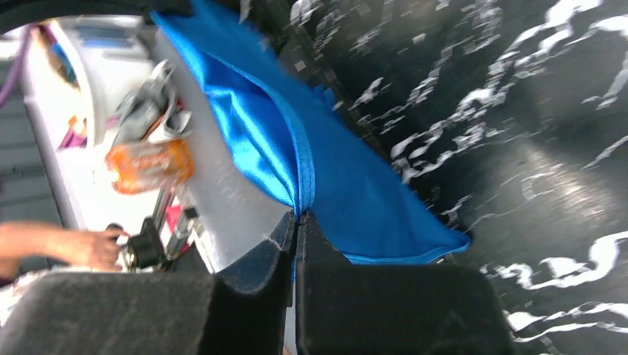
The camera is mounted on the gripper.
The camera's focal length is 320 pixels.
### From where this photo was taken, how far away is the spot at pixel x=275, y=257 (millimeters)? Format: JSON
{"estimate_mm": 89}

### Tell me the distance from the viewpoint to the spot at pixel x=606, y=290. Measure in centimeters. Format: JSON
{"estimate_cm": 21.8}

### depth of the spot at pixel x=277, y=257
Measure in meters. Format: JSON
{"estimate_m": 0.089}

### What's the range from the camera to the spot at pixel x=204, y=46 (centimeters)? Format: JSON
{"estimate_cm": 19.3}

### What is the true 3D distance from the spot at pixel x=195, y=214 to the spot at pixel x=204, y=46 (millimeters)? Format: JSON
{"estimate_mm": 624}

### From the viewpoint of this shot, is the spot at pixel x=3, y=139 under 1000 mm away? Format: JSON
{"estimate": false}

